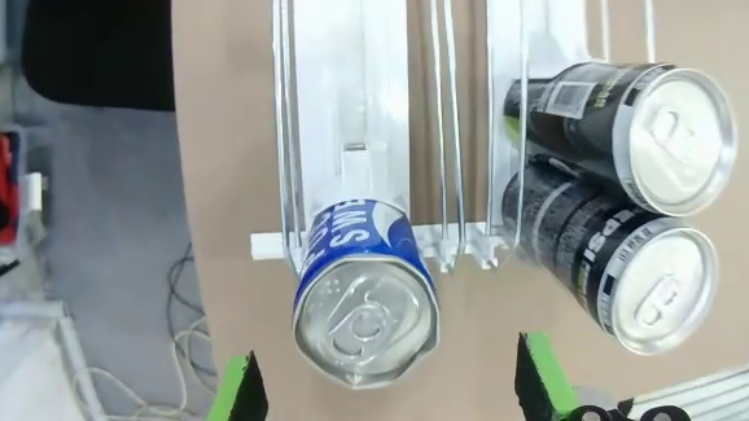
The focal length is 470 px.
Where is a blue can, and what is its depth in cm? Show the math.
Position in the image: (366, 314)
Opposite edges: (297, 294), (434, 294)
Span in pixels = 434 - 297 = 137 px
True span ≈ 4.5 cm
Depth = focal length · true span / span in pixels = 470 · 4.5 / 137 = 15.4 cm
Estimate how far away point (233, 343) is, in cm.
31.4
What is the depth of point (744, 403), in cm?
56.6
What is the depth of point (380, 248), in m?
0.156
